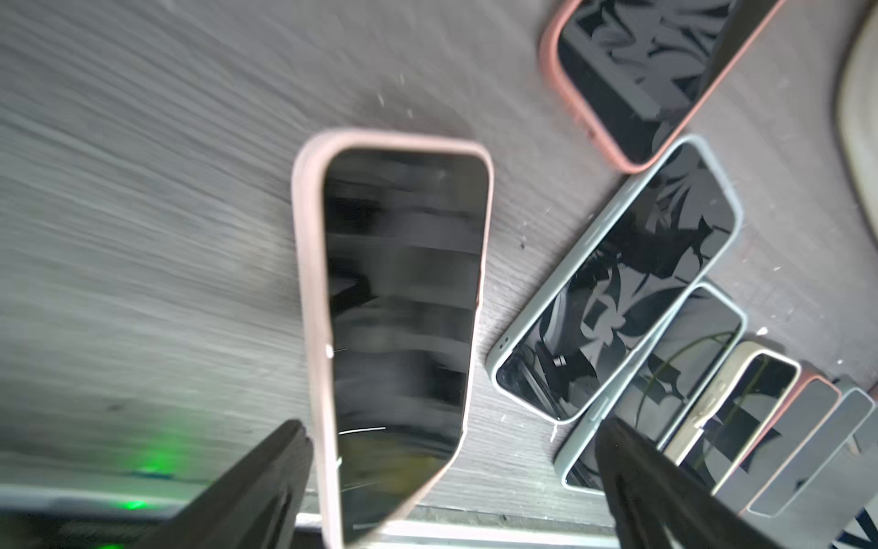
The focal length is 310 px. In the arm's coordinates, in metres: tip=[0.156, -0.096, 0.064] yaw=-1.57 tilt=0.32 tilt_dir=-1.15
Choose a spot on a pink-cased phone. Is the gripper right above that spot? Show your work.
Pink-cased phone: pixel (318, 338)
Where the gripper would land: (420, 364)
Gap right in the picture ~ -0.037 m
Gap up in the picture ~ 0.022 m
Picture right, in the arm's axes = (cos(yaw), sin(yaw)) = (cos(-1.57), sin(-1.57)) = (0.001, -1.000)
Picture up, in the arm's axes = (-sin(yaw), cos(yaw)) = (1.000, 0.001)
Move = gap right * picture right + gap up * picture up = -0.037 * (0.001, -1.000) + 0.022 * (1.000, 0.001) = (0.022, 0.037) m
Goal = tip + move = (0.156, -0.096) + (0.022, 0.037) = (0.178, -0.059) m
Length of the move = sqrt(0.022**2 + 0.037**2) = 0.043 m
Lined up (within 0.02 m)? 0.043 >= 0.02, so no
